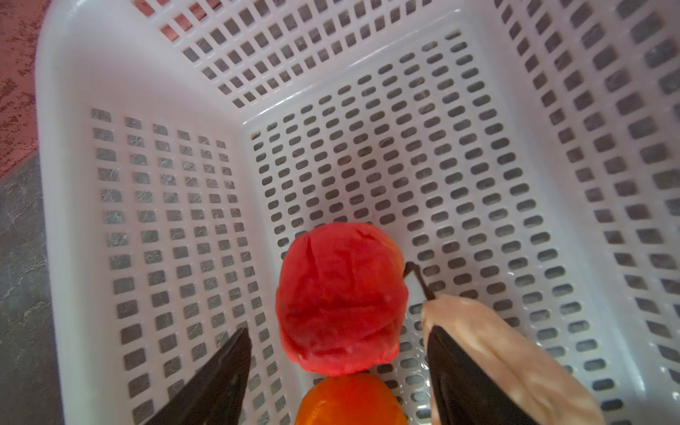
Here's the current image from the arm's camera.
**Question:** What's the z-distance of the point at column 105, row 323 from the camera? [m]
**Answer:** 0.101 metres.

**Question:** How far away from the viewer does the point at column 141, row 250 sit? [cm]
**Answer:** 12.0 centimetres.

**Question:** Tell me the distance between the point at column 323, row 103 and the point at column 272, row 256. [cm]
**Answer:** 11.6 centimetres.

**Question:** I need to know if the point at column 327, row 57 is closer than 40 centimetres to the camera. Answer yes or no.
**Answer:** Yes.

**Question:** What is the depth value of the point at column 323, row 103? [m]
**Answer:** 0.183 metres.

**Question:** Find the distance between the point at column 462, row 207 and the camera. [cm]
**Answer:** 15.2 centimetres.

